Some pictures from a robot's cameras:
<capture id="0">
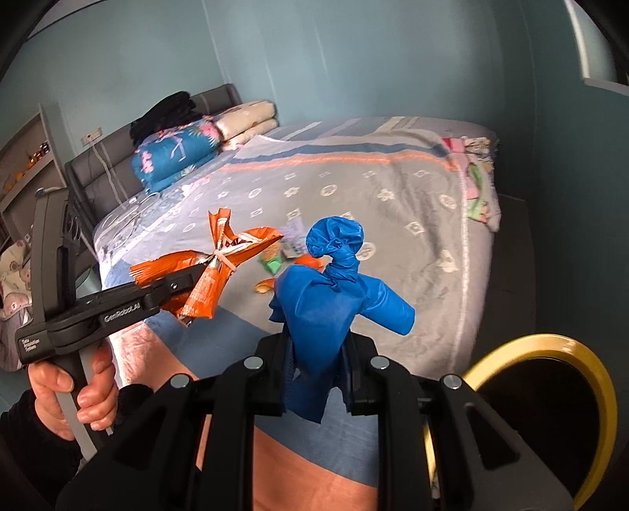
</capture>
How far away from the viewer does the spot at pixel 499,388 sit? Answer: 185 mm
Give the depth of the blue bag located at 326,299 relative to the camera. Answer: 102 mm
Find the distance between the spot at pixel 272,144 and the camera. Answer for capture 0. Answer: 1133 mm
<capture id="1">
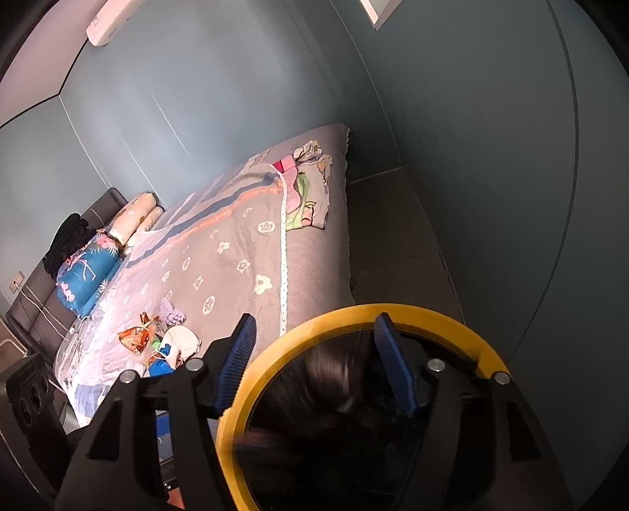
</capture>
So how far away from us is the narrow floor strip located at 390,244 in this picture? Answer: 1088 mm
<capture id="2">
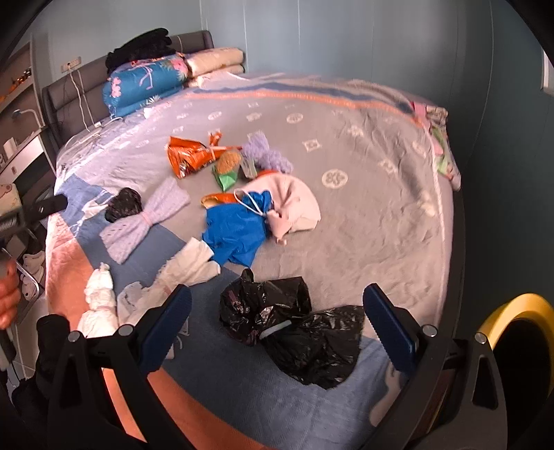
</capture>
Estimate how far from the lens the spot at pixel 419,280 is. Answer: 194 mm
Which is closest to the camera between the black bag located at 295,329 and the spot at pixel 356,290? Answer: The black bag located at 295,329
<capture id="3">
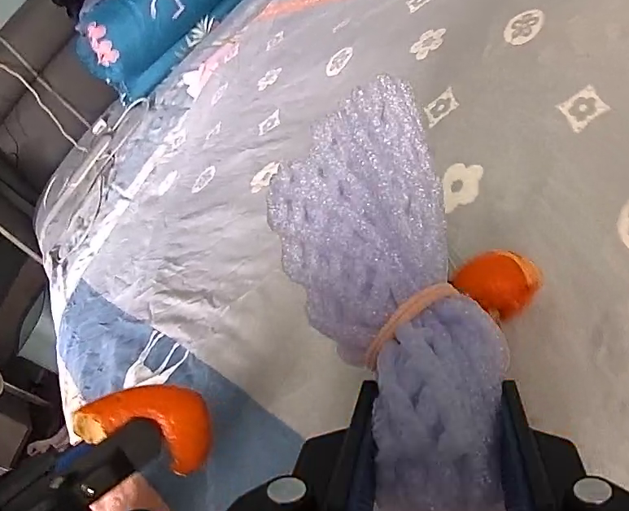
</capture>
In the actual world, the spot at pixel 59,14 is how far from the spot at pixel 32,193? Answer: 702 mm
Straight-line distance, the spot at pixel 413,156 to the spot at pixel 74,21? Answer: 1914 mm
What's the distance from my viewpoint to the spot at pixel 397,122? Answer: 131 mm
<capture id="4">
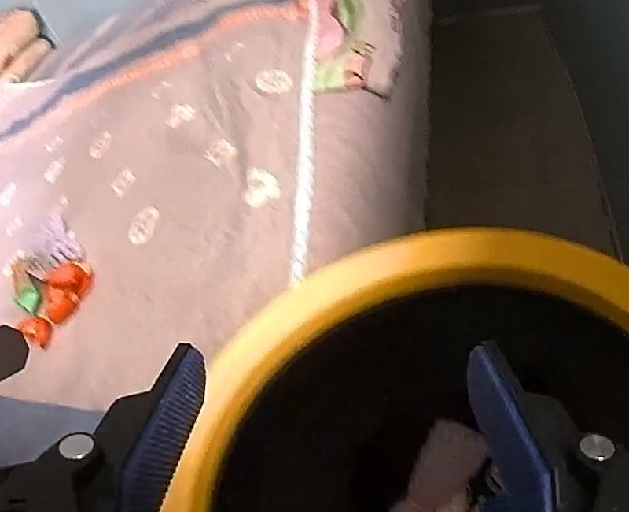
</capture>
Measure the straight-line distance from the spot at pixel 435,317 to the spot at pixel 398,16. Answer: 571 mm
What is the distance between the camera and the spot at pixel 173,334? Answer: 376 mm
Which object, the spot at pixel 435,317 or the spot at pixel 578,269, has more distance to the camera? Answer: The spot at pixel 435,317
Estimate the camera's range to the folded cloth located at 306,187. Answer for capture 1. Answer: 685 mm
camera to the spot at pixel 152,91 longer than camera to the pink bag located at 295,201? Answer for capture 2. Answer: Yes
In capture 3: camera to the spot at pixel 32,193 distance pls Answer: 1769 mm
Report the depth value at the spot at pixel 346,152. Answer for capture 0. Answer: 816 mm
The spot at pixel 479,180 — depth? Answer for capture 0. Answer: 537 mm
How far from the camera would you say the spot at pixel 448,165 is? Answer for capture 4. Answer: 1090 mm
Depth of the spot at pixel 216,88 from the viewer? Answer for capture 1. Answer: 1283 mm
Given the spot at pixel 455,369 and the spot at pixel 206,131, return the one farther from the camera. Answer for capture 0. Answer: The spot at pixel 206,131
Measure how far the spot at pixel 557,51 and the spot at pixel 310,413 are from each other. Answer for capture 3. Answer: 359 mm
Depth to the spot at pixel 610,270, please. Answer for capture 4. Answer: 196 mm
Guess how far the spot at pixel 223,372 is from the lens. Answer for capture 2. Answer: 147 mm
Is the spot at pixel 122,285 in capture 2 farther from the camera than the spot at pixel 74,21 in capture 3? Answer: No
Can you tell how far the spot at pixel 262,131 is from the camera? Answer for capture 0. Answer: 1831 mm
